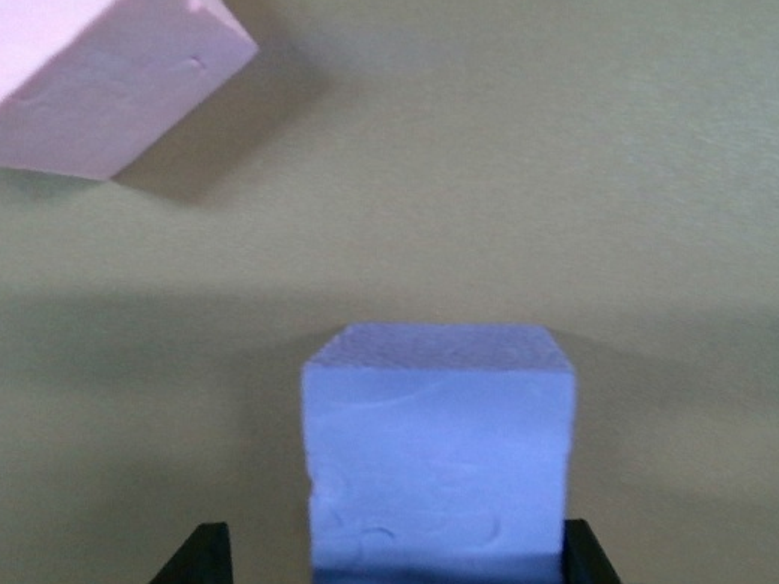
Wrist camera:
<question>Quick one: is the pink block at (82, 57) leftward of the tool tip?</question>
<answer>yes</answer>
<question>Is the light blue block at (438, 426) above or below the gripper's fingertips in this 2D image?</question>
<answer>above</answer>
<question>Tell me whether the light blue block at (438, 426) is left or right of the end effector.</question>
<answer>right</answer>
